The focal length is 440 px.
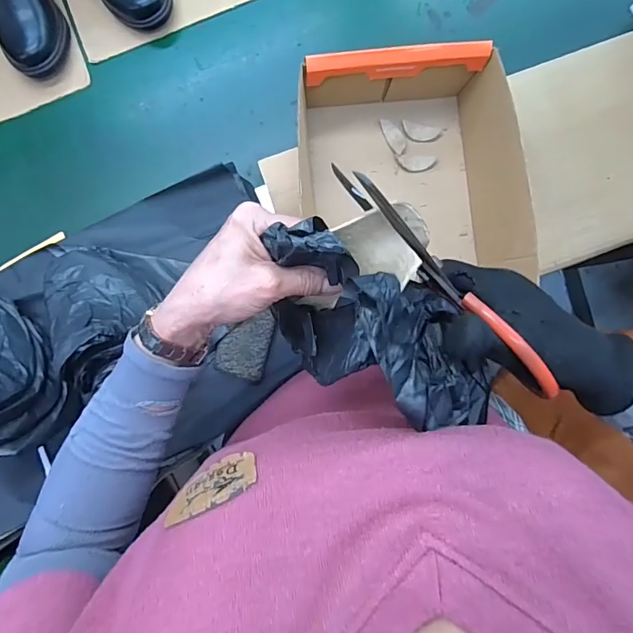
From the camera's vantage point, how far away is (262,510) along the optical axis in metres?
0.214

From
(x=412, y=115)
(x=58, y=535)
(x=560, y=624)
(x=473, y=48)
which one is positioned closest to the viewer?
(x=560, y=624)

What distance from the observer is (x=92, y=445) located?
0.986 ft

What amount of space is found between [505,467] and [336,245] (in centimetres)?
13.7

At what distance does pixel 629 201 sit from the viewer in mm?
531

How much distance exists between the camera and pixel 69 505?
0.988ft

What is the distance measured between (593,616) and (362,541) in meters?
0.084

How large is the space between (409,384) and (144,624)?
148 mm

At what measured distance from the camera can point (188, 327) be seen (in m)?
0.279

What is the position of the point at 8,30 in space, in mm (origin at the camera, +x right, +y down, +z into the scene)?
(-402, -374, 499)

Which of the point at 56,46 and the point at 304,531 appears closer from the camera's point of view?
the point at 304,531

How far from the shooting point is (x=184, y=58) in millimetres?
556

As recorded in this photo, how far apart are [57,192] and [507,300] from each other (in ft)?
1.792

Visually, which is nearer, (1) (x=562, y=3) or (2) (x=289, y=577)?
(2) (x=289, y=577)

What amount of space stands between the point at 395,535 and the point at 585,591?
0.070 meters

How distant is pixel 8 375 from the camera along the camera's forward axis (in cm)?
39.1

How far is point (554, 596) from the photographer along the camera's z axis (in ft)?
0.622

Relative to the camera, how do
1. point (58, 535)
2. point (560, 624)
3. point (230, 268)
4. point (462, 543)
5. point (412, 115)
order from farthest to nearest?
1. point (412, 115)
2. point (58, 535)
3. point (230, 268)
4. point (462, 543)
5. point (560, 624)

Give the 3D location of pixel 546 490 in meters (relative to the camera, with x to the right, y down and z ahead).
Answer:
(0.099, 0.072, 0.213)

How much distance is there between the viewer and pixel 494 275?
31.8 centimetres

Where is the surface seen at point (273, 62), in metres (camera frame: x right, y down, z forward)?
(-0.059, -0.350, 0.547)

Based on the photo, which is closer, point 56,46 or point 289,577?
point 289,577

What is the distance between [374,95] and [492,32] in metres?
0.213
